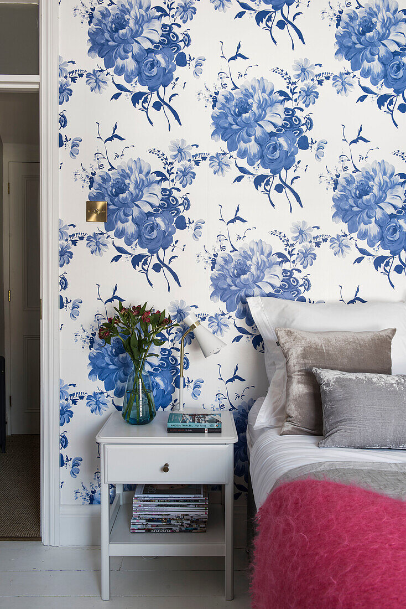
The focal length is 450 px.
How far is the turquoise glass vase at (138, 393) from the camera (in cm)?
190.6
